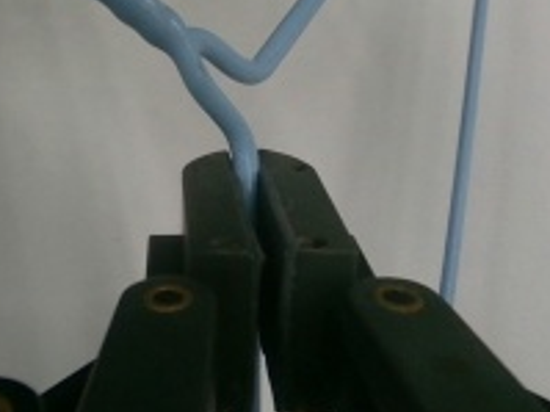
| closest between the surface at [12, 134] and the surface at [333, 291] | The surface at [333, 291] |
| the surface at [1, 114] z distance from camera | 0.221 m |
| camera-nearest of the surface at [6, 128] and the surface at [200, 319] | The surface at [200, 319] |
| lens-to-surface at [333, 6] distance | 0.256 m |
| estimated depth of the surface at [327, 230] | 0.083 m |
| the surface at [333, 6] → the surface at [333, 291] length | 0.202 m |
